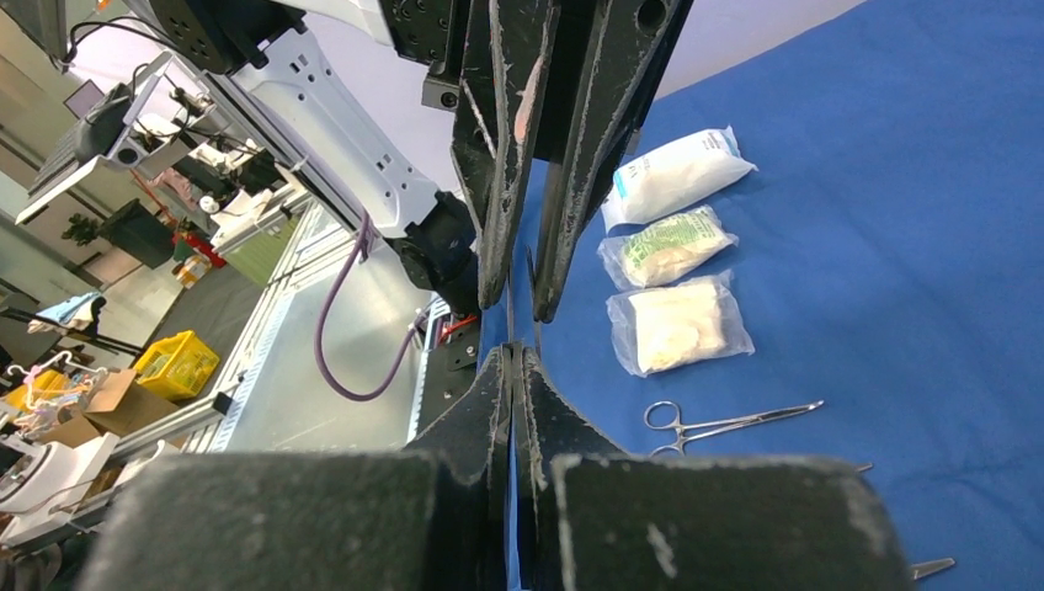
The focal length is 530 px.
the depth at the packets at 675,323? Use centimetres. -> 43.9 centimeters
